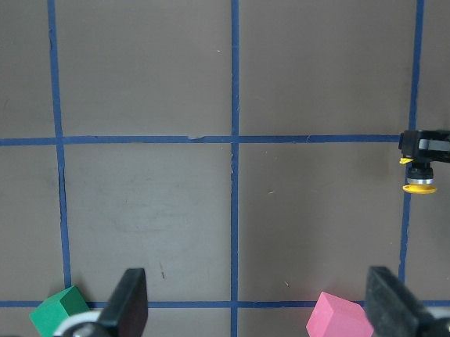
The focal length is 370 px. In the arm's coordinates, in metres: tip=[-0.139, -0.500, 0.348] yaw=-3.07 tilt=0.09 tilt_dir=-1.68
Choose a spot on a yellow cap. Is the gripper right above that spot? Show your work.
Yellow cap: pixel (413, 188)
Where the gripper would land: (239, 185)
Error right in the picture ≈ 0.207 m
Error up in the picture ≈ 0.002 m
Picture right, in the arm's axes = (cos(yaw), sin(yaw)) = (cos(-3.07), sin(-3.07)) = (-0.997, -0.072)
Picture up, in the arm's axes = (-sin(yaw), cos(yaw)) = (0.072, -0.997)
Move = error right · picture right + error up · picture up = 0.207 · (-0.997, -0.072) + 0.002 · (0.072, -0.997) = (-0.206, -0.017) m
New position = tip + move = (-0.139, -0.500) + (-0.206, -0.017) = (-0.345, -0.517) m
Length of the move = √((-0.206)² + (-0.017)²) = 0.207 m
Lined up (within 0.02 m)? 0.207 ≥ 0.02, so no
